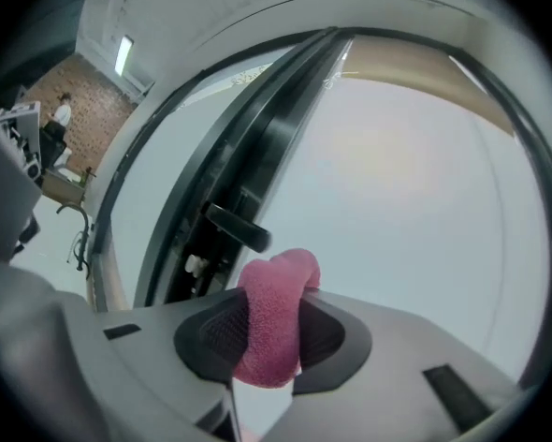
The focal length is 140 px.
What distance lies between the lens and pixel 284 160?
0.233m

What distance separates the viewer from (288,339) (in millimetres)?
78

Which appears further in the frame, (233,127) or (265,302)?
(233,127)

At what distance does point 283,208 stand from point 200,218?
0.443ft

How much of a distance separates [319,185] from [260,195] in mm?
95

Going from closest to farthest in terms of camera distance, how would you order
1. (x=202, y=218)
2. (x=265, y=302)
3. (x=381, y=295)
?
1. (x=265, y=302)
2. (x=381, y=295)
3. (x=202, y=218)

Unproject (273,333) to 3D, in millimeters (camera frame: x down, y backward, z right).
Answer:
(71, -76, -1)

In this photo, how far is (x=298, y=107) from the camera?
26.0cm

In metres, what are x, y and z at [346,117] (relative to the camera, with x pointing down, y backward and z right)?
(-0.221, -0.245, 0.153)

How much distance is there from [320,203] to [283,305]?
0.162 meters

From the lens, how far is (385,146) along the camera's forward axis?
0.663 ft

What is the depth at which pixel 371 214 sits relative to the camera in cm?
18.3

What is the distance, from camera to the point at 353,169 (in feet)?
0.691

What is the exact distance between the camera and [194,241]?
0.700 feet

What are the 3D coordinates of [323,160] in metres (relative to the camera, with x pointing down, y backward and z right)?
(-0.104, -0.228, 0.082)

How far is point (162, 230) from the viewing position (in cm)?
21.9

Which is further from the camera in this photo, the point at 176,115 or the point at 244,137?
the point at 176,115

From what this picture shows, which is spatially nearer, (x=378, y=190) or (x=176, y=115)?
(x=378, y=190)

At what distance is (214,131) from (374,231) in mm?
339

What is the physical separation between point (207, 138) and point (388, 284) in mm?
397

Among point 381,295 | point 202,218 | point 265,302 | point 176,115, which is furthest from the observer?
point 176,115

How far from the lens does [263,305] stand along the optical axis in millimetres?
81

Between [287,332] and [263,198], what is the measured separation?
7.07 inches
